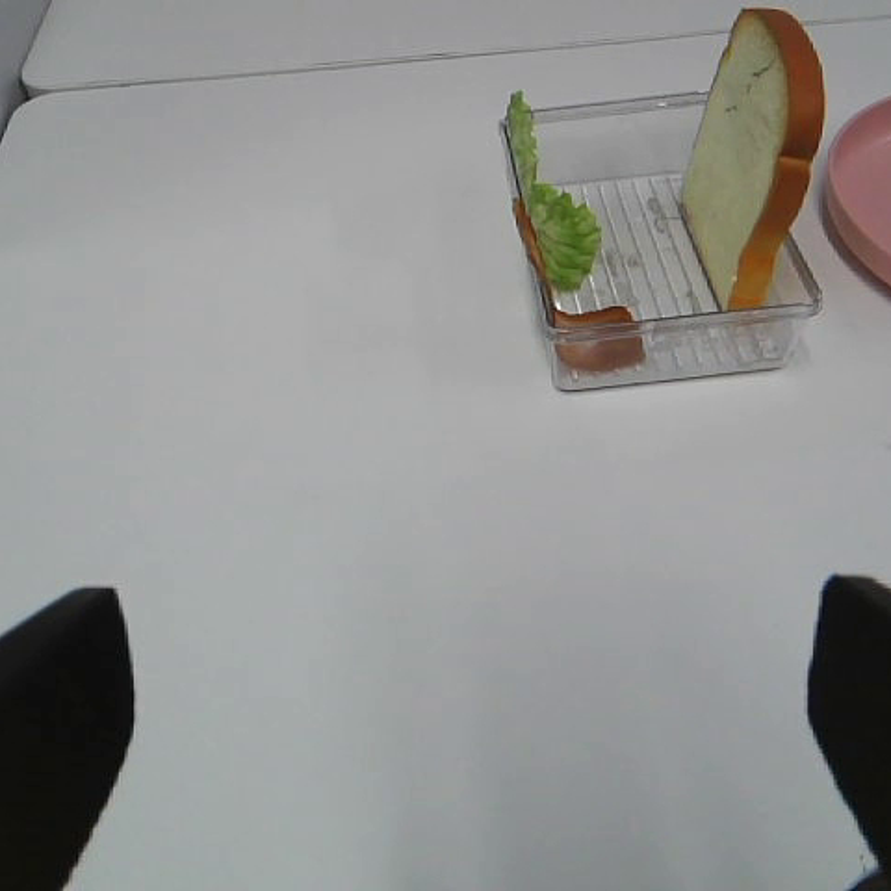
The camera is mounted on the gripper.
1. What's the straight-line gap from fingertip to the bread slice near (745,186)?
It measures 395 mm.
